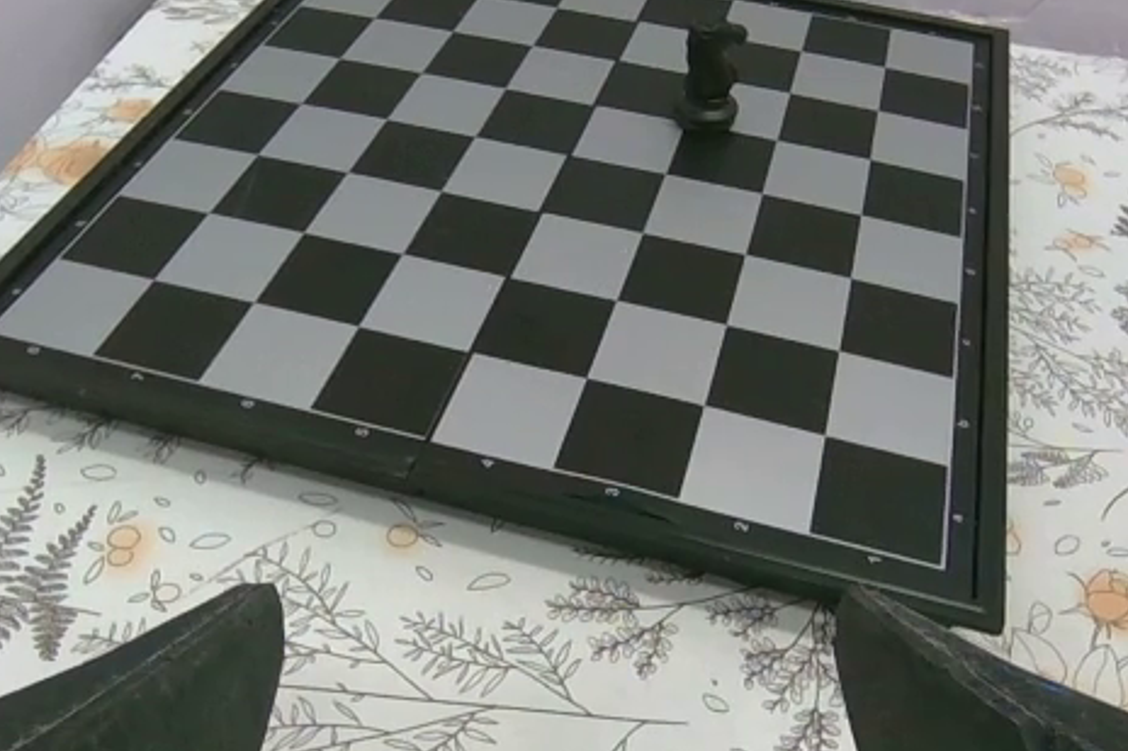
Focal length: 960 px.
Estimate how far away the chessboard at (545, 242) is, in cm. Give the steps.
Physical span ~ 31.3 cm
Opposite edges: (108, 158), (1004, 331)
Apparent span = sqrt((1004 - 108)**2 + (331 - 158)**2) = 913 px
Distance from the camera = focal length * physical span / apparent span = 960 * 31.3 / 913 = 32.9 cm
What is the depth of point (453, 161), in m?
0.345
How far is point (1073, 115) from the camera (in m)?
0.420
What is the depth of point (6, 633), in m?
0.250
